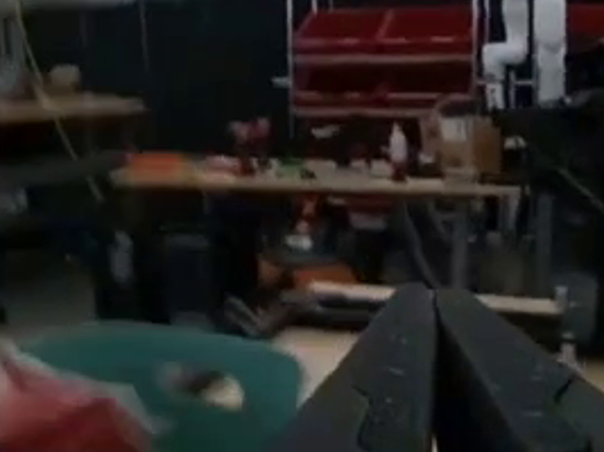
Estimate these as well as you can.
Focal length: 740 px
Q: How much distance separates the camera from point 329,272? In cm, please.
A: Roughly 282.7 centimetres from the viewpoint.
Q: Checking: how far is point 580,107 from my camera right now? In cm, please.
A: About 56.3 centimetres.
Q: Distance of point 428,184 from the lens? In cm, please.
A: It's about 282.1 centimetres away.
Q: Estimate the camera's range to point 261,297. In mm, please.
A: It's 2987 millimetres away.
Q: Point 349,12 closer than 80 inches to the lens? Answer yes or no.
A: no
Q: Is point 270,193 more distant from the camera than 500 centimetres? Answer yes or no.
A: no
